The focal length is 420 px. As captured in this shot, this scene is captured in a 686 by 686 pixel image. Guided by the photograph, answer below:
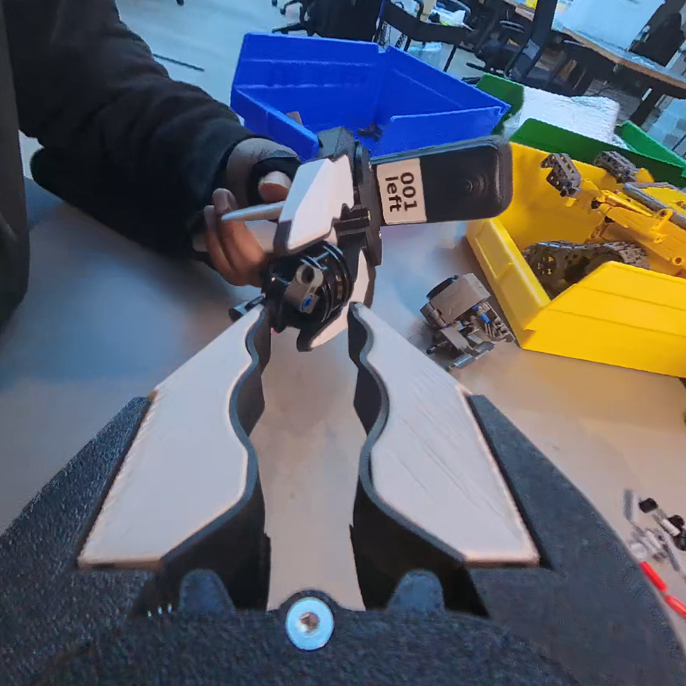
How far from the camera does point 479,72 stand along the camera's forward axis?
14.012ft

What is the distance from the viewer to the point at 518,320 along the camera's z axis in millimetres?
360

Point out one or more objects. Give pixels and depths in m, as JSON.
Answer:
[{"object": "grey table", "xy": [84, 337], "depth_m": 0.249}, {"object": "yellow tracked model", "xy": [628, 218], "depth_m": 0.382}, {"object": "yellow bin", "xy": [628, 321], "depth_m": 0.355}, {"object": "small grey assembly", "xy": [462, 321], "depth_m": 0.362}]

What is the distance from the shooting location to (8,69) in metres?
0.233

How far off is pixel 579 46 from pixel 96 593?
4.039 m

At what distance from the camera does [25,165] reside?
347 mm

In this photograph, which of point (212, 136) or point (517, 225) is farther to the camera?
point (517, 225)

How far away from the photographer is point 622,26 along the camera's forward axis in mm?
3414

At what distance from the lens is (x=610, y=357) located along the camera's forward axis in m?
0.397

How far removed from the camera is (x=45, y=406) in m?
0.212

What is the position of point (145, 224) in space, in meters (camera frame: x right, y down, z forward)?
(-0.157, -0.093, 0.325)

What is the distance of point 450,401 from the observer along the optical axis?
0.094 metres

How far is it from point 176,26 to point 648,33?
187.65 inches

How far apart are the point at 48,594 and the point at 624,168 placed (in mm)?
565

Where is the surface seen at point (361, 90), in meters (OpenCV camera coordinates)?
(0.025, -0.375, 0.636)

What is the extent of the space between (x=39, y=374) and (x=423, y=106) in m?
0.619
